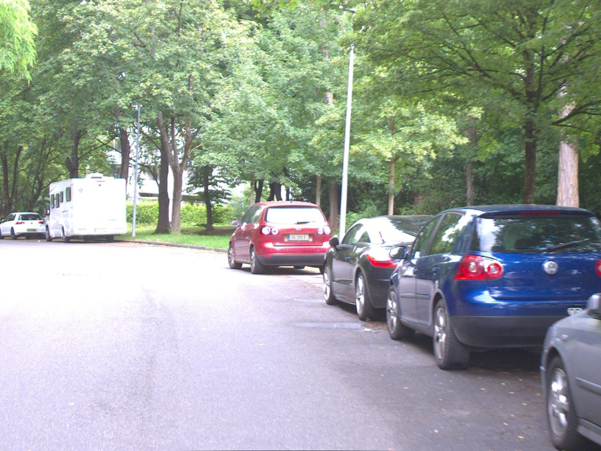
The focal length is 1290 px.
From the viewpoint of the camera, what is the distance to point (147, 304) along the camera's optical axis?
63.4 ft

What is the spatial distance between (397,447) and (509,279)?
11.1ft

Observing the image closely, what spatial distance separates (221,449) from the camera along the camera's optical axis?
314 inches

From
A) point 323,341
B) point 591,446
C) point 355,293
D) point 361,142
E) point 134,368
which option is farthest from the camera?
point 361,142

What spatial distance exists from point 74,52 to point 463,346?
149 feet

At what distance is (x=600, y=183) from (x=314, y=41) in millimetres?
10114

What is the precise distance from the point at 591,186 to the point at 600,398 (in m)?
31.2

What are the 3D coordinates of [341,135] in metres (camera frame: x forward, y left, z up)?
(32.95, -1.06, 2.28)

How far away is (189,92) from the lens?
172ft

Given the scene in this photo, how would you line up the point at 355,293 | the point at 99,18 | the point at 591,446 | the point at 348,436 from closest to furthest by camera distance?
the point at 591,446 < the point at 348,436 < the point at 355,293 < the point at 99,18

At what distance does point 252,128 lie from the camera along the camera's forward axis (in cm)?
4692

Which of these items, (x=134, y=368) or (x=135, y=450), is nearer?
(x=135, y=450)

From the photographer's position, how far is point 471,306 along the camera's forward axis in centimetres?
1128

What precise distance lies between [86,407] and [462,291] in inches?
142

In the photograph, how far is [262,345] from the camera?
13.9 metres

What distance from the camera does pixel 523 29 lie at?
20.5 metres

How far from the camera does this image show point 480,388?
10851mm

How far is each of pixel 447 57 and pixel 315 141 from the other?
17258mm

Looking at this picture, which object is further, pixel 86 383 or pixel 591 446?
pixel 86 383

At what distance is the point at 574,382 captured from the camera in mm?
7974

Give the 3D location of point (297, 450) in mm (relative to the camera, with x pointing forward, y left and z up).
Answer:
(8076, 18, -1399)

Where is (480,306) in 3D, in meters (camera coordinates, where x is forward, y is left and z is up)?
(11.14, -1.56, -0.69)

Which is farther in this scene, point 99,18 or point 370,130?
point 99,18
